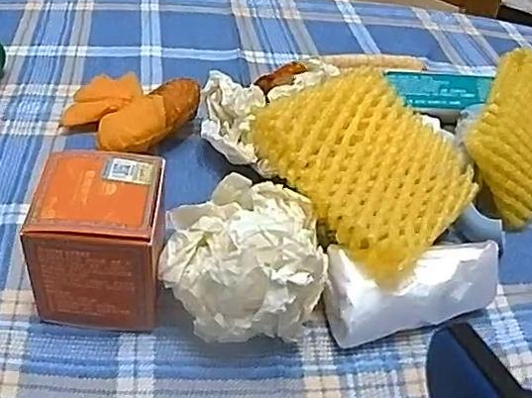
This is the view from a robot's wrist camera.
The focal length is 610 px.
How far should the jaws open to grab the orange box?
Answer:
Around 46 millimeters across.
How far does the orange box lie from the point of view of this shot?
Answer:
192 millimeters or so.
